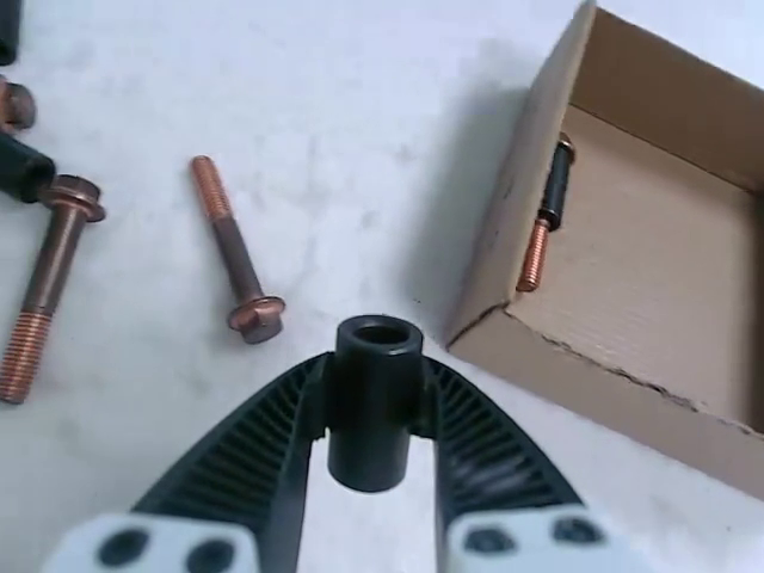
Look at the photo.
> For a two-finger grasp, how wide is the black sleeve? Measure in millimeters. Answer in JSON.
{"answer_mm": 22}
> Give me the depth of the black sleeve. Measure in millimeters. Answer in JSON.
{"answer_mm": 117}
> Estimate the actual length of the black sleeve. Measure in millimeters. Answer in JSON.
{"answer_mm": 41}
